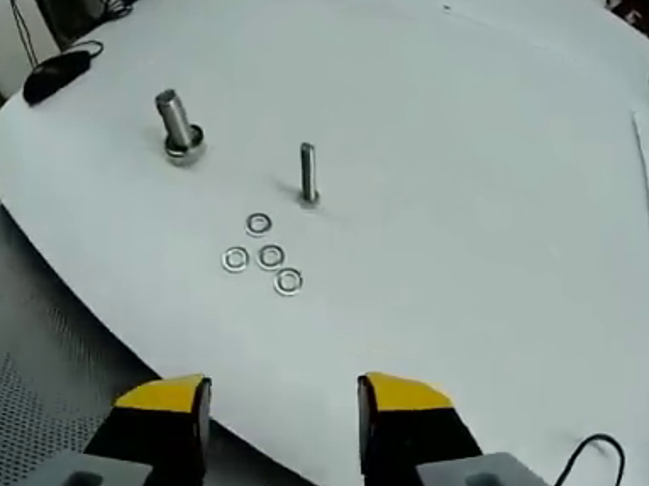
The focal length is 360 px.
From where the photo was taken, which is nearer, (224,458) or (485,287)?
(224,458)

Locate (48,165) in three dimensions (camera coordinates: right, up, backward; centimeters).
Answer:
(-28.7, 8.0, -28.8)

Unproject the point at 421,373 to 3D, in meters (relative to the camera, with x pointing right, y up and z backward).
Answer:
(0.065, -0.084, -0.217)

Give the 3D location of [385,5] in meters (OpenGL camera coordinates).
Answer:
(0.102, 0.340, -0.434)

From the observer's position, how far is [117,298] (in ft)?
0.755

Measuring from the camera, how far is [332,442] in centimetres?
19.6

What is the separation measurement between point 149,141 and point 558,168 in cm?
40.6

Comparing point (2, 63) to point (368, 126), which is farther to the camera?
point (2, 63)

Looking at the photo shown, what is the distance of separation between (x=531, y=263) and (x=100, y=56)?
1.852ft

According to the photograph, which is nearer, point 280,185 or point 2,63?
point 280,185

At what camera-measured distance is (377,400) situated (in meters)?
0.090

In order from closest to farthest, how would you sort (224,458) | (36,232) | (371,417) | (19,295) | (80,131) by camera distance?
1. (371,417)
2. (224,458)
3. (19,295)
4. (36,232)
5. (80,131)

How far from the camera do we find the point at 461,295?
0.242 meters

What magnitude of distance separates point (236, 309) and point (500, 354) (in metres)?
0.187

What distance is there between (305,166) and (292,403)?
0.506 feet

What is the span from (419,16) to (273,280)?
0.429m

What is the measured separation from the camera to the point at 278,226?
263mm

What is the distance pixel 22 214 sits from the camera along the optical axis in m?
0.260

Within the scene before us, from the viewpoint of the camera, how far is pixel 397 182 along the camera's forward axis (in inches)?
11.20

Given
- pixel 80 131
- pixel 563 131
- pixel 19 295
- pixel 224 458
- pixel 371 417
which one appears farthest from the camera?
pixel 563 131

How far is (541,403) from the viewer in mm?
205

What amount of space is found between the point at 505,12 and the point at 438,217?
0.481 m

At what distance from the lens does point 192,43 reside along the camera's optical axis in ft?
1.247
